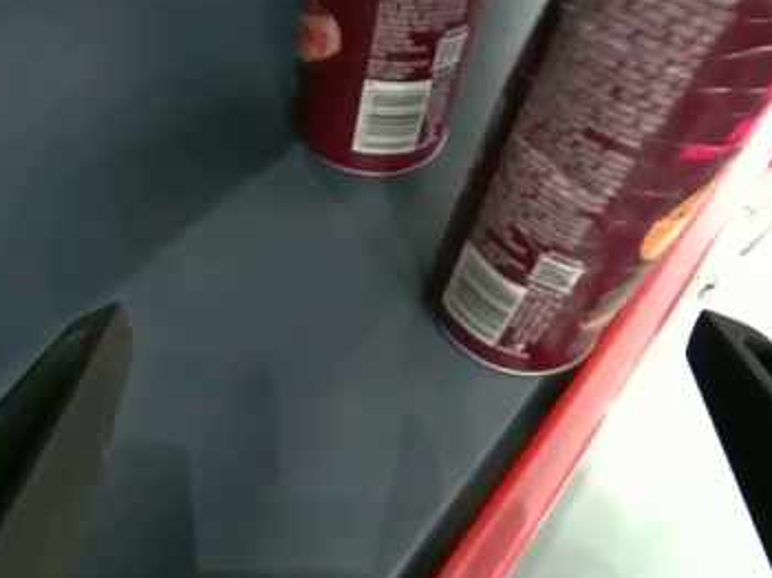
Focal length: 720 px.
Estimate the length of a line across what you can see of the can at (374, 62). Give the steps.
True size ≈ 5.9 cm
Edge pixels: (298, 60), (461, 66)
Size in the image = √((461 - 298)² + (66 - 60)²) = 163 px
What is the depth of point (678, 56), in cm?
15.0
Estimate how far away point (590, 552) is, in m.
1.17
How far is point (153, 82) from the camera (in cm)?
29.8
